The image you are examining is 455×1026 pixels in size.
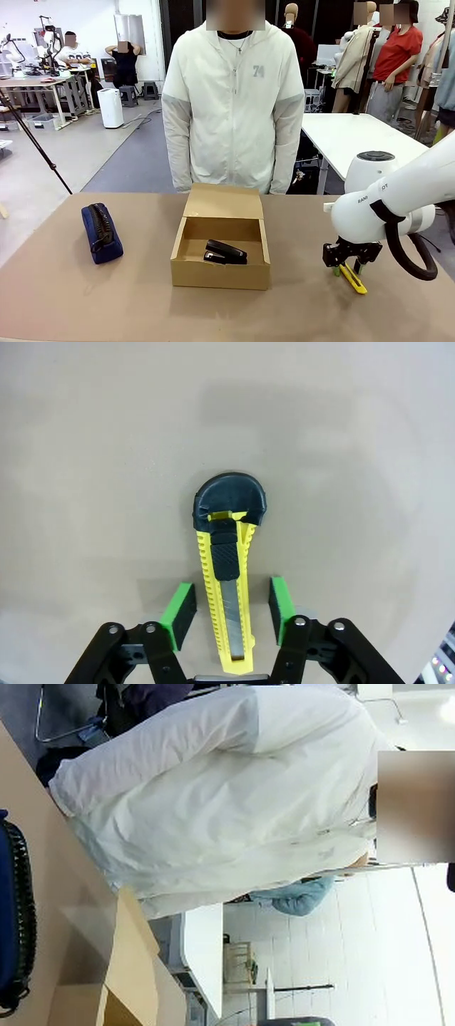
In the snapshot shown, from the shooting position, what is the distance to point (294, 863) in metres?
1.03

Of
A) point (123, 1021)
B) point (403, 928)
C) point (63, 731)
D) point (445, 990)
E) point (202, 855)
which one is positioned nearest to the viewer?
point (123, 1021)

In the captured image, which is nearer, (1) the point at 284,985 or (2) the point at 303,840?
(2) the point at 303,840

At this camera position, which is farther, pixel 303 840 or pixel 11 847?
pixel 303 840

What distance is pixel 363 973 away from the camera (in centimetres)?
445.0

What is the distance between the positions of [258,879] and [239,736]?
324 millimetres

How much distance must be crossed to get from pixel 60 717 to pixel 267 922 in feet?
9.91

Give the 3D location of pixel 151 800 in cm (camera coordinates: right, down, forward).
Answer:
(-14.6, -10.6, 93.4)

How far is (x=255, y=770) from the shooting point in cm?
90.5

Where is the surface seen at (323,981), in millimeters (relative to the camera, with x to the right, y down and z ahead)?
(942, 1180, 4483)

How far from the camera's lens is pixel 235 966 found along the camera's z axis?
4.24 m

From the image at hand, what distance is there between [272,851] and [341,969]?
150.14 inches

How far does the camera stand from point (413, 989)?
4.27m

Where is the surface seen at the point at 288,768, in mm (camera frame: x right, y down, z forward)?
(116, -160, 893)

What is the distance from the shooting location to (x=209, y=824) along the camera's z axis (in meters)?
0.93

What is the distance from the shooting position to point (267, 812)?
0.92 meters

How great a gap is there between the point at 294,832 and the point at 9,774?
54.3 cm

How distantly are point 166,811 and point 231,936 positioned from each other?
13.255ft

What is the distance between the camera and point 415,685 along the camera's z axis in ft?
17.18

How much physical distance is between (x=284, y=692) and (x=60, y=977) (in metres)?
0.64

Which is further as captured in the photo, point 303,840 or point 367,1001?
point 367,1001

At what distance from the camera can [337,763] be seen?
893mm

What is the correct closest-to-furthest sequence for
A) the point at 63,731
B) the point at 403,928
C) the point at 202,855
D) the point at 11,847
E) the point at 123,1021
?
the point at 11,847 → the point at 123,1021 → the point at 202,855 → the point at 63,731 → the point at 403,928
